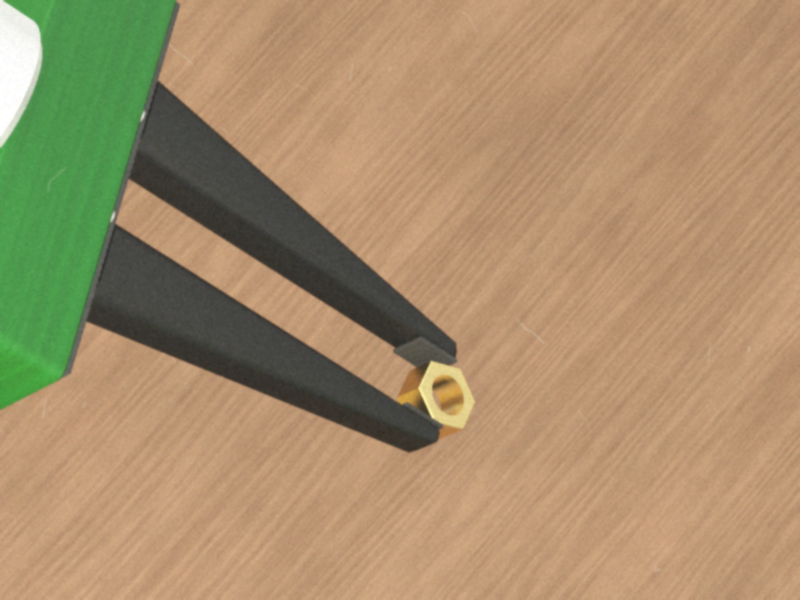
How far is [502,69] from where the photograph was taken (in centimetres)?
104.2

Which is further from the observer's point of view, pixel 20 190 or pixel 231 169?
pixel 231 169

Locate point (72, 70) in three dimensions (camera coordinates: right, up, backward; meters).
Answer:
(-0.087, 0.061, -0.740)

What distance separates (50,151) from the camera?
0.726 meters

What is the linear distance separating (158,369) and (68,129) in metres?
0.284

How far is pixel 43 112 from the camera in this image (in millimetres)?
729

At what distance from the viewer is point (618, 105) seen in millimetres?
1037

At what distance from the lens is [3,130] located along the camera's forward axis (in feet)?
2.340

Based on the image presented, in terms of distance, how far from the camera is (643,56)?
1043mm

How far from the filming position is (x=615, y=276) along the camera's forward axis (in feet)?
3.334

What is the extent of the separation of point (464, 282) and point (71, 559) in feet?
0.572

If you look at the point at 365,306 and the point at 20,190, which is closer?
the point at 20,190

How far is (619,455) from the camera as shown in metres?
0.995

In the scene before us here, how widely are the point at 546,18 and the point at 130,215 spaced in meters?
0.174

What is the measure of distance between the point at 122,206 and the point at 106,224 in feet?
0.977

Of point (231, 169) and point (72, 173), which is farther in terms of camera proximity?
point (231, 169)

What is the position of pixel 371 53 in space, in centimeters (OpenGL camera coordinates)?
(-1.1, 9.3, -104.5)

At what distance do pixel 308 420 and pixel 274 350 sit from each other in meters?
0.233

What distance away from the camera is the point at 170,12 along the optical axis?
0.771 m

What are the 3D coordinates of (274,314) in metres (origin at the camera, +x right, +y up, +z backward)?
(-0.046, -0.005, -1.014)

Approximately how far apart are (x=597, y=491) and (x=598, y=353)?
52 mm
